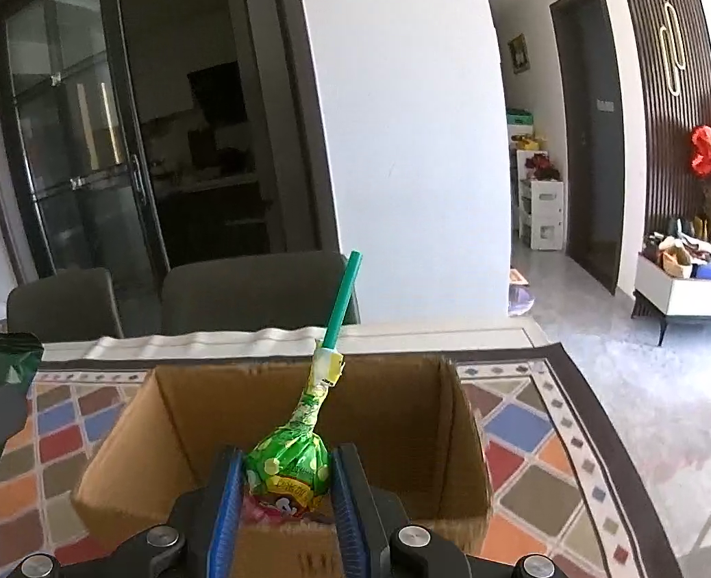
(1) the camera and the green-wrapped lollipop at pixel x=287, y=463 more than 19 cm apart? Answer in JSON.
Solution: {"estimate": false}
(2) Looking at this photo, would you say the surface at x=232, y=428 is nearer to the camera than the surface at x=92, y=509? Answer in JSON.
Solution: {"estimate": false}
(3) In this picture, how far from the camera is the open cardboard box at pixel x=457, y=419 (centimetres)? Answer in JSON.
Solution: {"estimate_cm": 26.3}
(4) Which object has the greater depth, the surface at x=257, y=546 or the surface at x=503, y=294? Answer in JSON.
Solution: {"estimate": "surface at x=503, y=294"}
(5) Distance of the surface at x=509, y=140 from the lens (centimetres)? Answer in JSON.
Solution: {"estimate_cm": 362.4}
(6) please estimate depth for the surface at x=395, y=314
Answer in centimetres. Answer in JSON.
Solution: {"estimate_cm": 151.1}
